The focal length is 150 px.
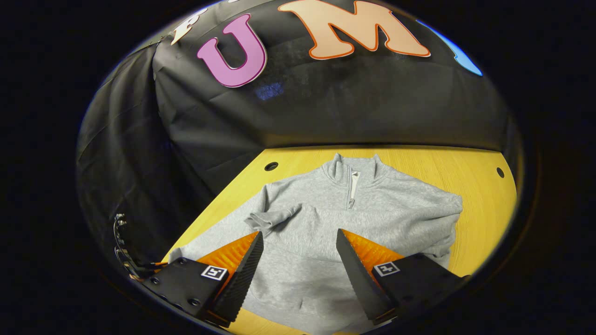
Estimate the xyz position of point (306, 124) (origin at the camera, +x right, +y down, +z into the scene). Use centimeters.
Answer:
(2.5, -17.7, 48.0)

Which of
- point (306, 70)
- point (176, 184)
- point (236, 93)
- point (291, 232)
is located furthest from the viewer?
point (176, 184)

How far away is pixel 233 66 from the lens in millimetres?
339

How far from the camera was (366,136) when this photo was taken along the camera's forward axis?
425 millimetres

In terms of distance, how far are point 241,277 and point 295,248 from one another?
19.3 centimetres

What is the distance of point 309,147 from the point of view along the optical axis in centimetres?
56.4

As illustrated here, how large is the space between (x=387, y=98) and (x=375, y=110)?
59 millimetres

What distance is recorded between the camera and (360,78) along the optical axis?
305 millimetres

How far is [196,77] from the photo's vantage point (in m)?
0.36

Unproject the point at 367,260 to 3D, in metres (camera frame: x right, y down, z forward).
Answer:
(0.050, 0.074, 0.082)

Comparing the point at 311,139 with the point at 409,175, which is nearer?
the point at 409,175

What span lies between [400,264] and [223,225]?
0.39 metres

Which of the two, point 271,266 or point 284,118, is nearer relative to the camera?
point 271,266

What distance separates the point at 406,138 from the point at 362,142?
0.15 m

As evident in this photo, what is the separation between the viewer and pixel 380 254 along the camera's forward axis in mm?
86

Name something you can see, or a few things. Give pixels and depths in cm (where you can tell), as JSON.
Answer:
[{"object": "short zip", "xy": [353, 188], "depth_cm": 33.2}, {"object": "sweatshirt", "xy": [326, 218], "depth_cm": 28.5}, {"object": "table", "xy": [479, 186]}]

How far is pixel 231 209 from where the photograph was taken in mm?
393

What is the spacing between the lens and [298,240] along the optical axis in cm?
25.5
